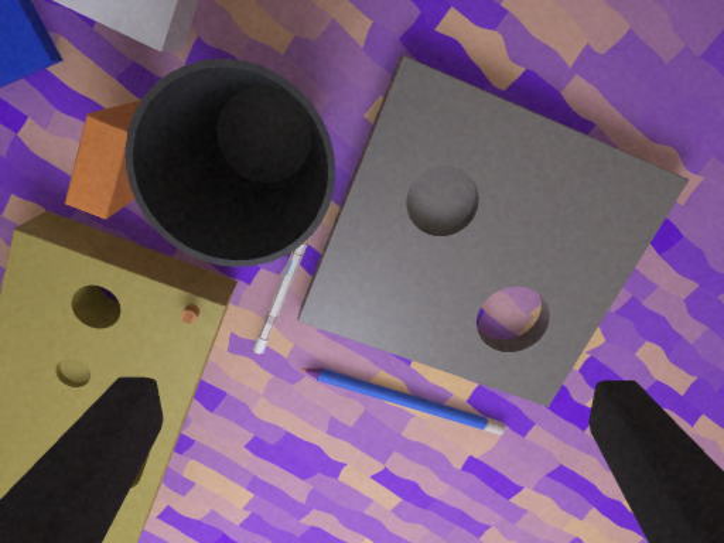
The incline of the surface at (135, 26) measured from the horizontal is 0 deg.
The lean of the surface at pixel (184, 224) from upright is 8 deg.
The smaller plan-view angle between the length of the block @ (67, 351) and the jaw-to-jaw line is 66 deg.
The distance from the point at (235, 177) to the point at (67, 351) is 0.142 m.
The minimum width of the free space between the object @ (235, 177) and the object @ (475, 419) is 0.121 m.
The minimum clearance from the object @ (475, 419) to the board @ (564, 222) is 0.029 m.
